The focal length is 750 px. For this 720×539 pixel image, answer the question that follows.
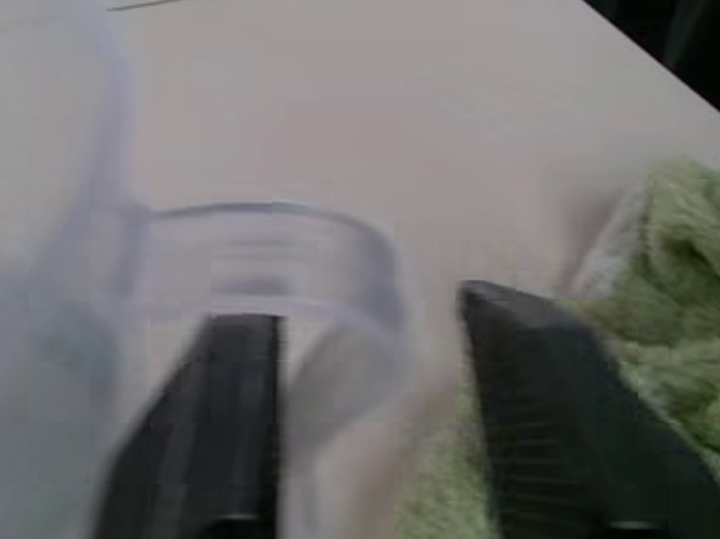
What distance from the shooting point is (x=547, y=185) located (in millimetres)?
226

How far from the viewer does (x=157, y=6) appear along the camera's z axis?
25.8cm

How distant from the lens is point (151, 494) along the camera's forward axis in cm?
6.2

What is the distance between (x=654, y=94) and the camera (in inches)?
10.76

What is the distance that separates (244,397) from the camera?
0.233 ft

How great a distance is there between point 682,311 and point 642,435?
0.122 metres

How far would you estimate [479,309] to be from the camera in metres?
0.101

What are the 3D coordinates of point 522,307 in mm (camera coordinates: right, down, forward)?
(19, 5, 93)

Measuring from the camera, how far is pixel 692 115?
0.267 m

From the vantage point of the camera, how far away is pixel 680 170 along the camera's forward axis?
19.6 cm

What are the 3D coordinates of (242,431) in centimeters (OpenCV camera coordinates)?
(-1.1, 1.5, 6.7)

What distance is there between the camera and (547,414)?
0.073 m

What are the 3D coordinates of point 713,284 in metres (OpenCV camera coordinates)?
(0.079, 0.003, 0.180)
